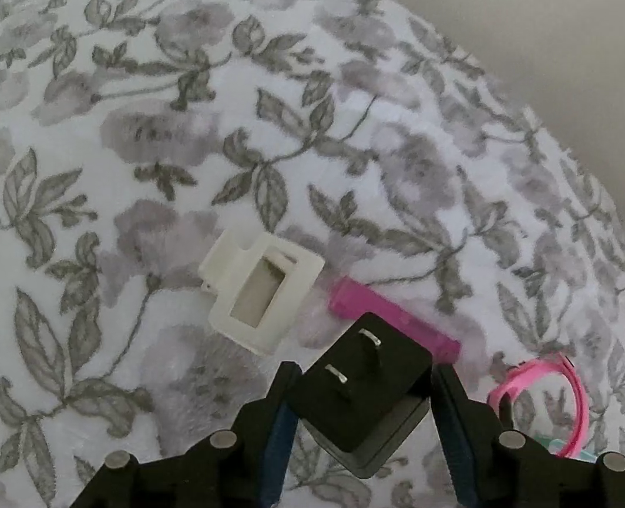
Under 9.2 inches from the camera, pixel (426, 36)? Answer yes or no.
no
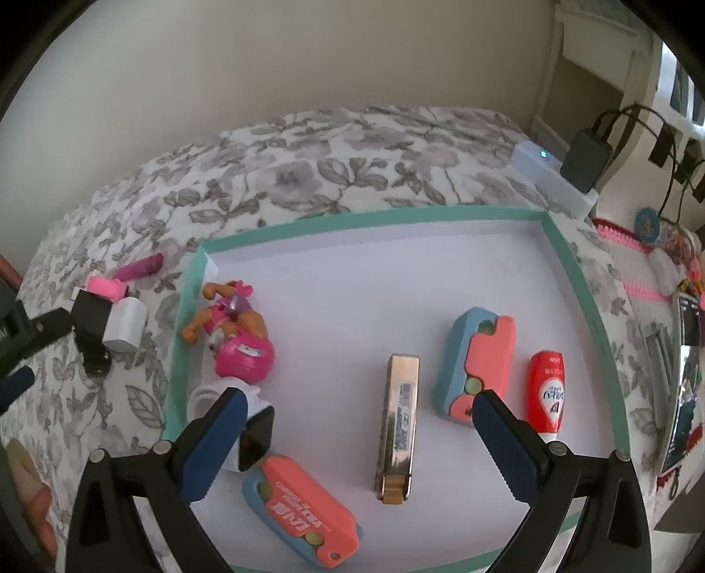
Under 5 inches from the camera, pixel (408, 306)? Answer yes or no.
no
